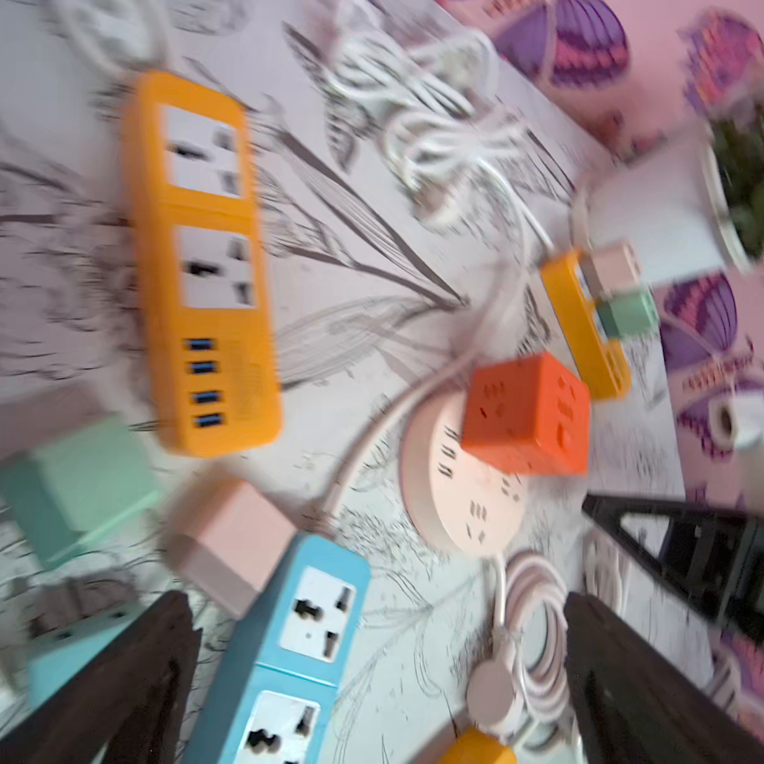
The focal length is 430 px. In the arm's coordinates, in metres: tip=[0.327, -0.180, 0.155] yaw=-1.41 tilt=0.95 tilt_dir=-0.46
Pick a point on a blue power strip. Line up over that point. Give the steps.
Blue power strip: at (300, 635)
Where the gripper would land: (209, 558)
Gap right in the picture ≈ 0.044 m
Gap up in the picture ≈ -0.035 m
Picture right, in the arm's axes = (cos(yaw), sin(yaw)) = (cos(-1.41), sin(-1.41)) = (0.160, -0.987)
Picture up, in the arm's axes = (-sin(yaw), cos(yaw)) = (0.987, 0.160)
Move = gap right * picture right + gap up * picture up = 0.044 * (0.160, -0.987) + (-0.035) * (0.987, 0.160) = (-0.028, -0.049) m
New position = tip + move = (0.327, -0.180) + (-0.028, -0.049) = (0.299, -0.229) m
Length of the move = sqrt((-0.028)^2 + (-0.049)^2) = 0.056 m
Lined up before moving (within 0.02 m)? 0.056 >= 0.02, so no
